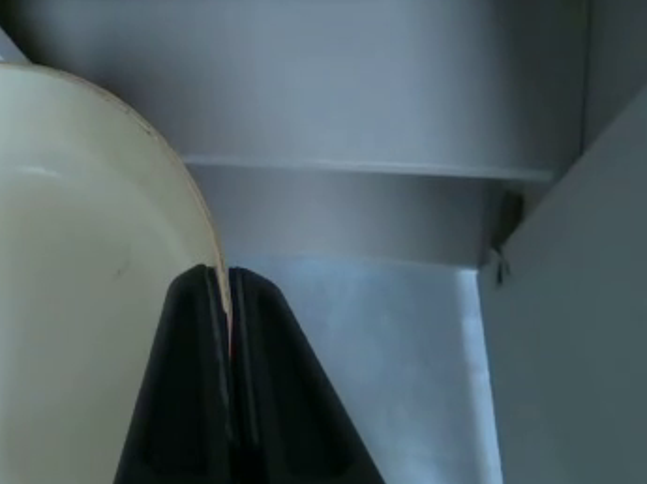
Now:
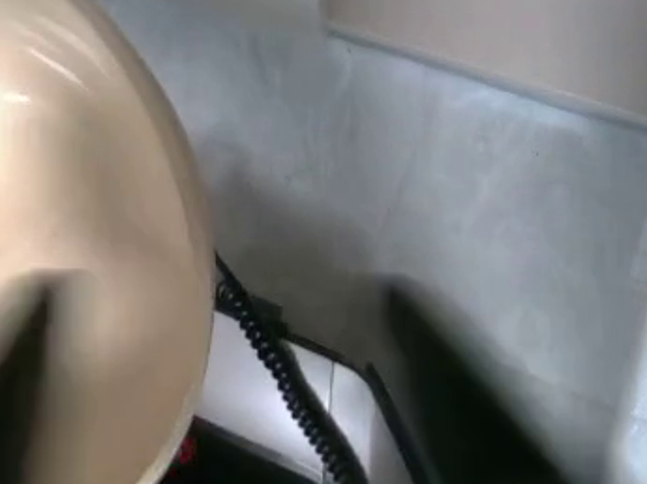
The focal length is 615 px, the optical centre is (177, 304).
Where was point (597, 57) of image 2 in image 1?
[357, 229]
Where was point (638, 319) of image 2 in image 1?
[466, 394]
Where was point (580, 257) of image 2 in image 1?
[411, 359]
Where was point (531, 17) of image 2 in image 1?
[309, 213]
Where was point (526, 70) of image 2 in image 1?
[317, 246]
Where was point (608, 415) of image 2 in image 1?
[473, 473]
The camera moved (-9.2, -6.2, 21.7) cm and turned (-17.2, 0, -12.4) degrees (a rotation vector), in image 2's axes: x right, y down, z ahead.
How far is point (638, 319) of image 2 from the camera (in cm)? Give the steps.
Same point in image 1: (466, 394)
Lens distortion: small
Without the rotation = (466, 394) rotated by (17.2, 0, 12.4) degrees = (456, 269)
Parallax in x = 456 − 638 = -182 px
Pixels from centre = 456 − 177 = 279 px
Depth = (focal length × move right − pixels from centre × move ahead) / parallax = (615 × (-9.2) − 279 × 21.7) / (-182) = (-5658 − 6054.3) / (-182) = -11712.3 / (-182) = 64.4 cm
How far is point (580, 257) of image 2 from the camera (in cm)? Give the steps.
Same point in image 1: (411, 359)
Lens distortion: small
Without the rotation = (411, 359) rotated by (17.2, 0, 12.4) degrees = (415, 224)
Parallax in x = 415 − 580 = -165 px
Pixels from centre = 415 − 177 = 238 px
Depth = (focal length × move right − pixels from centre × move ahead) / parallax = (615 × (-9.2) − 238 × 21.7) / (-165) = (-5658 − 5164.6) / (-165) = -10822.6 / (-165) = 65.6 cm
